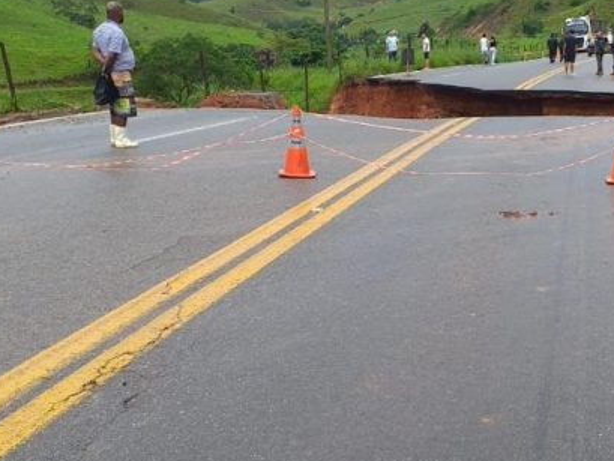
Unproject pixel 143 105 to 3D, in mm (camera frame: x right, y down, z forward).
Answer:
(-3903, -3011, 21825)

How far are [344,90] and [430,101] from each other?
7.38 m

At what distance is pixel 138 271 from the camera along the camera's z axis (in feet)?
18.0

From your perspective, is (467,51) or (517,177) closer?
(517,177)

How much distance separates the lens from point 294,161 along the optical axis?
8884 millimetres

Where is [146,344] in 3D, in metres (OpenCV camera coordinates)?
(-0.73, 0.53, 4.18)

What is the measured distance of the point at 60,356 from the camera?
13.3 feet

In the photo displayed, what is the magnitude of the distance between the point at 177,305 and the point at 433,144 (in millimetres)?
7325

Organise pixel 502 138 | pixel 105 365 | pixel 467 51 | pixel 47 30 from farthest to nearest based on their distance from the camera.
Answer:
pixel 47 30, pixel 467 51, pixel 502 138, pixel 105 365

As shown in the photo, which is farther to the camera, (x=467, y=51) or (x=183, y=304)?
(x=467, y=51)

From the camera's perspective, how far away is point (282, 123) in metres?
14.8

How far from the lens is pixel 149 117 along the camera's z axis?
17.0 metres

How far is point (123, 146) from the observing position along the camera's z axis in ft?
37.6

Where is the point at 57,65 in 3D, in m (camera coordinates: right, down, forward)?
(-15.85, -10.62, 58.77)

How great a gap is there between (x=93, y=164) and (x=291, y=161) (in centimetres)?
247

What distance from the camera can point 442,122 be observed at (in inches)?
587

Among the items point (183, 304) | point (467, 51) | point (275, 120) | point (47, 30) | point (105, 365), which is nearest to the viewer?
point (105, 365)

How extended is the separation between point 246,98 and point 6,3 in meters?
66.9

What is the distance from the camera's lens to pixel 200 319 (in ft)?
14.9

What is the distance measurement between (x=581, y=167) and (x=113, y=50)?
581cm

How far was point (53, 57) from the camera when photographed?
198ft

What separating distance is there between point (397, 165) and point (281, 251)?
401cm

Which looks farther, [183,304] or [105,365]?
[183,304]
